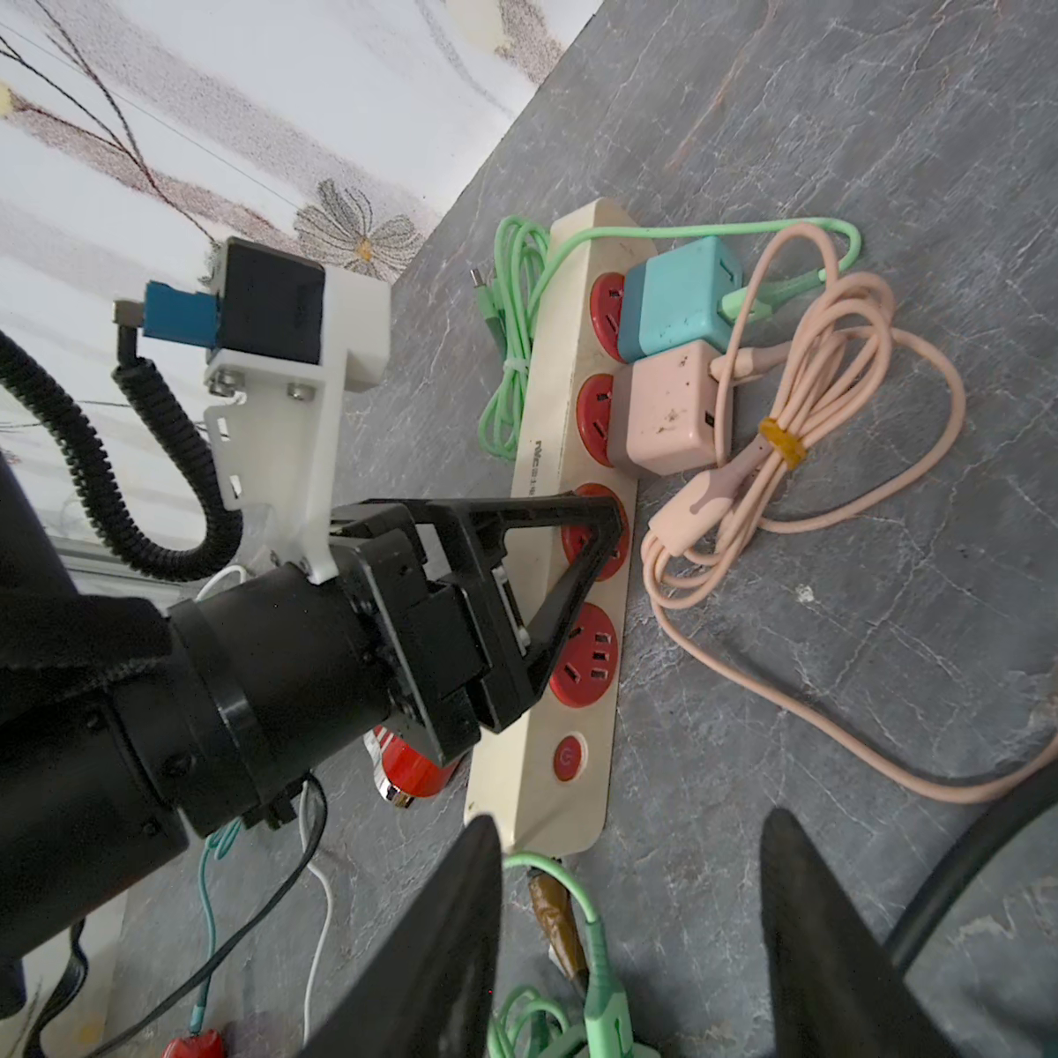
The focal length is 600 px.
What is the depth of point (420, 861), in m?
0.304
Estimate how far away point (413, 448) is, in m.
0.421
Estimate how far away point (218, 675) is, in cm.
14.8
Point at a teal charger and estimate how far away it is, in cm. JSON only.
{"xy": [680, 284], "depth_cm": 21.4}
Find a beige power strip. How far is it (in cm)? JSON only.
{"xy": [550, 809], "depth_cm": 20.9}
